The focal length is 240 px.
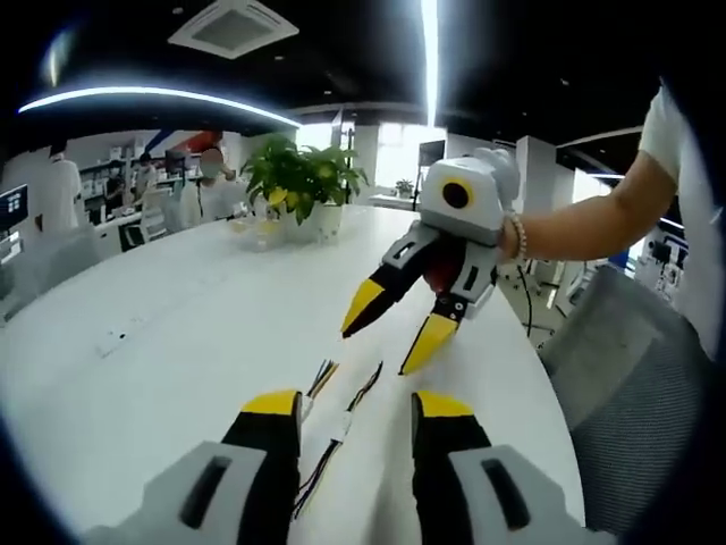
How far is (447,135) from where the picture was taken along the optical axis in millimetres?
4455

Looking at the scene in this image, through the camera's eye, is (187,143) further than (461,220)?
Yes

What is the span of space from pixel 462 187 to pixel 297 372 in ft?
0.77

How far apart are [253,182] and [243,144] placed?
6.84 m

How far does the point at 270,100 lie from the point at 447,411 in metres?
5.78

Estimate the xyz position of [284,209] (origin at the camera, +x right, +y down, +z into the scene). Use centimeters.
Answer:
(-20.5, -20.0, 61.1)

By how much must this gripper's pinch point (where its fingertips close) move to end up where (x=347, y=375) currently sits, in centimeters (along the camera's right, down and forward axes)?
(-1.0, 4.7, 11.7)

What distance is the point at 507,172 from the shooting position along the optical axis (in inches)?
6.33

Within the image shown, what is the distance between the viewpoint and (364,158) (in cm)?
500.6

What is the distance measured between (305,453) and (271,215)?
0.62 meters

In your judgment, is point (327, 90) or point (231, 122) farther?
point (231, 122)

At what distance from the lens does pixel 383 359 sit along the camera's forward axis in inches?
10.59

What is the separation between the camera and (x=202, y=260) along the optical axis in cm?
52.0

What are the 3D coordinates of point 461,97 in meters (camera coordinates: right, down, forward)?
(1.770, -3.221, 2.937)

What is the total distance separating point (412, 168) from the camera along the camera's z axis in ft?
15.88

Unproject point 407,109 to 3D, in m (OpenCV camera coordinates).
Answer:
(1.058, -3.766, 4.138)

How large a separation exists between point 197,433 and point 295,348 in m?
0.15

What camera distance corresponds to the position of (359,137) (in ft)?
16.06

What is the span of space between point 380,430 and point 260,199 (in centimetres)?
72.4

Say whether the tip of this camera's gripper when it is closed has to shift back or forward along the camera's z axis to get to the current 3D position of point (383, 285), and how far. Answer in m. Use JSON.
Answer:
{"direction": "forward", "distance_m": 0.062}

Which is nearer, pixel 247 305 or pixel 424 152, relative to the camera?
pixel 247 305

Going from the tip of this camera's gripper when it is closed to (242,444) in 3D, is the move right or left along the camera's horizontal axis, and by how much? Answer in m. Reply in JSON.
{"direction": "left", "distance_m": 0.037}

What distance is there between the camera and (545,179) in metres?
3.44

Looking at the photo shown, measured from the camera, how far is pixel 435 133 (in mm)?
4511

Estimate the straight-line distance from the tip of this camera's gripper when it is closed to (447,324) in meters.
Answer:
0.07

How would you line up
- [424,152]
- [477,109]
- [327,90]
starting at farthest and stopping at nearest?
[327,90]
[477,109]
[424,152]

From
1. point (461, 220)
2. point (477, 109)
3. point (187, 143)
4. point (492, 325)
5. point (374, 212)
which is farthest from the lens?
point (187, 143)
